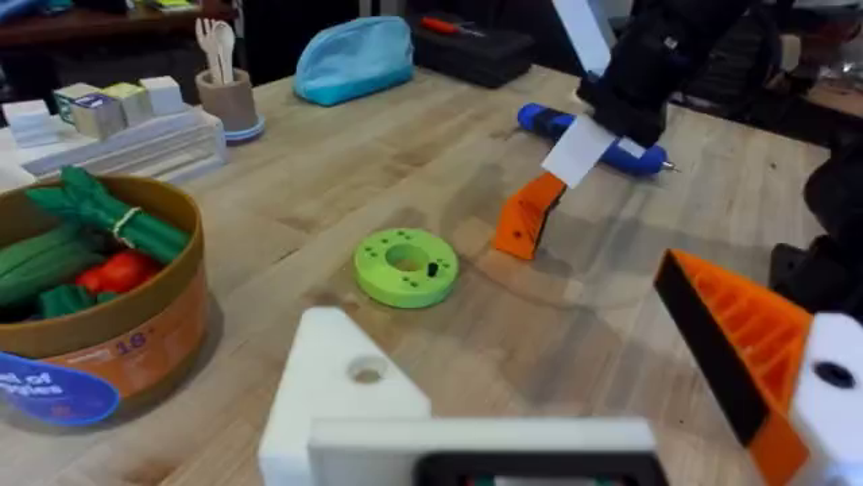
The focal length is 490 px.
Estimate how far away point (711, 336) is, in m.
0.13
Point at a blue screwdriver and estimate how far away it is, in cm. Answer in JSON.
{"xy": [546, 122], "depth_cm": 67.2}
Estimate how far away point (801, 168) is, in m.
0.71
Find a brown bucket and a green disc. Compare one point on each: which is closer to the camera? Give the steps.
Brown bucket: pixel (130, 342), depth ≈ 26.0 cm
Green disc: pixel (406, 261), depth ≈ 43.7 cm
Depths: 26.0 < 43.7
Closer to the camera: brown bucket
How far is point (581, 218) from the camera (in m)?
0.54
